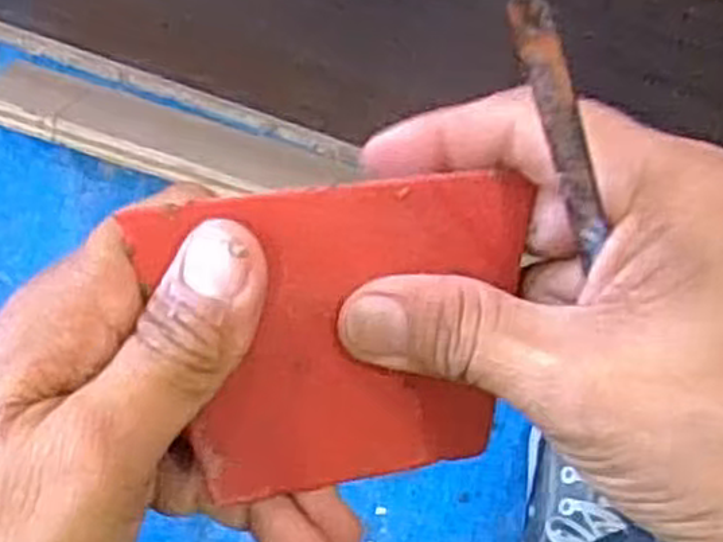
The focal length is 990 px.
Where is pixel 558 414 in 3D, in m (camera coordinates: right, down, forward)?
(0.045, 0.034, 0.228)

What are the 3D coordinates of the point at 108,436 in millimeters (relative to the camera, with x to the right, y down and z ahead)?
(-53, 35, 203)

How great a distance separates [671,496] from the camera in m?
0.221

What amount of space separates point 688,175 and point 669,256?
1.9 centimetres

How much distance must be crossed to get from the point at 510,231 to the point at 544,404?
0.061 meters

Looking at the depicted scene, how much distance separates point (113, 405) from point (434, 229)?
0.101m

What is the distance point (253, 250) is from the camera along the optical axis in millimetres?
224

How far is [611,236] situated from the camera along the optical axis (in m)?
0.239

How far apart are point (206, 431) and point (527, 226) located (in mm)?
103

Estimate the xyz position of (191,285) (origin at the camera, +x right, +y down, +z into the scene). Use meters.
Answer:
(-0.039, 0.004, 0.228)

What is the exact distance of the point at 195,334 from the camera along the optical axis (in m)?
0.223

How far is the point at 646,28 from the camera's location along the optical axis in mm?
430

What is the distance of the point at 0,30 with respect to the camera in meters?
0.690

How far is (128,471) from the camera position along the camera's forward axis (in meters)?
0.206

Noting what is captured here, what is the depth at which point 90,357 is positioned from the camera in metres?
0.220

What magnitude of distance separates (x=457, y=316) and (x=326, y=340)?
0.117ft

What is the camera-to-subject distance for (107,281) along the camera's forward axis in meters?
0.230
